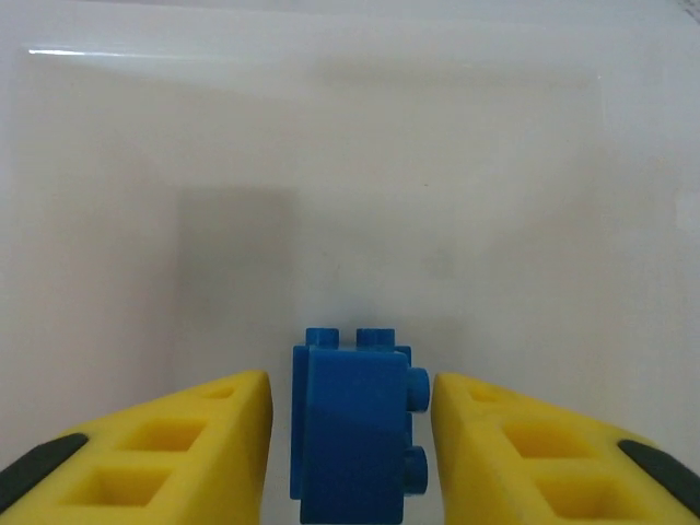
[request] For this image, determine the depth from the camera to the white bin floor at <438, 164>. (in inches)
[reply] ~6.0 inches
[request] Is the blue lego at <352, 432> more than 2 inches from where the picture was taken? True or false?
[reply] true
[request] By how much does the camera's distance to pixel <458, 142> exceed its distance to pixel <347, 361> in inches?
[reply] ~2.8 inches
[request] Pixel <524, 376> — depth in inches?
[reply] ~5.8 inches
